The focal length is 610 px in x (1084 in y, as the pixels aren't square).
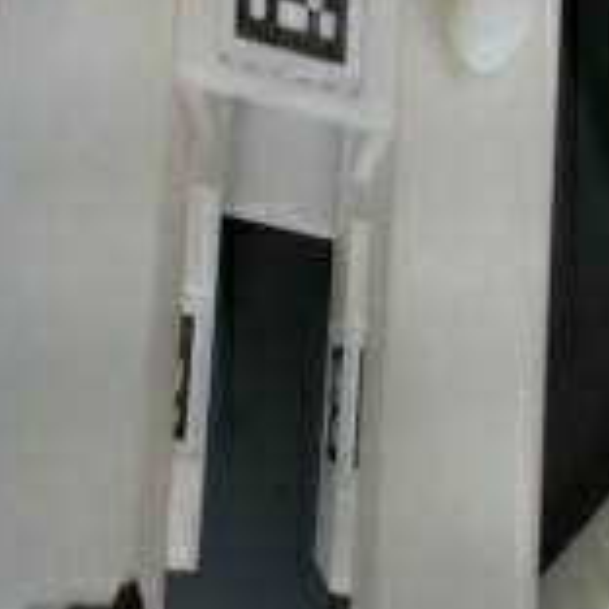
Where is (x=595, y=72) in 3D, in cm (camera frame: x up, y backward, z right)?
(4.7, -21.2, 10.3)

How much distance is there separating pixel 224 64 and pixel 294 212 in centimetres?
9.9

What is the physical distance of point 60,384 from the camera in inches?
4.73

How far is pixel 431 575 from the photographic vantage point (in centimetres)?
11.6

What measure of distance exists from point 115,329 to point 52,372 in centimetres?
1.2

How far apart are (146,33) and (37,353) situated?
0.128 feet

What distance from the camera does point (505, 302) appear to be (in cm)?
11.8

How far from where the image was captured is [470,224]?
4.68 inches

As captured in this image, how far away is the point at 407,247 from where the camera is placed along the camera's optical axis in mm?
119

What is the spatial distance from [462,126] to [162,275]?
6.1 cm

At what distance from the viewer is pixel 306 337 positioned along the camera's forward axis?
0.23 metres

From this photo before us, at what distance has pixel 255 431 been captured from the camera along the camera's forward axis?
0.23m

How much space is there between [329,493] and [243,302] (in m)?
0.05

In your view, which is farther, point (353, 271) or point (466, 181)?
point (353, 271)

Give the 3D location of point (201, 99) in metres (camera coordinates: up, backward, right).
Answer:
(0.023, -0.128, -0.021)

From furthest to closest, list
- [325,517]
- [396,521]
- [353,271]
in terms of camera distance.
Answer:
1. [325,517]
2. [353,271]
3. [396,521]

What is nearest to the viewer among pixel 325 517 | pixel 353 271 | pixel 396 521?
pixel 396 521

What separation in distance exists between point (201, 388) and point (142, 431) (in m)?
0.07

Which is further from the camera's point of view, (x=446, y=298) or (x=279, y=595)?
(x=279, y=595)

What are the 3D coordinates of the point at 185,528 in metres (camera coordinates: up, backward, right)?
(-0.037, -0.184, -0.034)

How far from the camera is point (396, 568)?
117 millimetres

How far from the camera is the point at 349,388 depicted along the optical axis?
0.20 meters

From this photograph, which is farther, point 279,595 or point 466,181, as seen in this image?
point 279,595
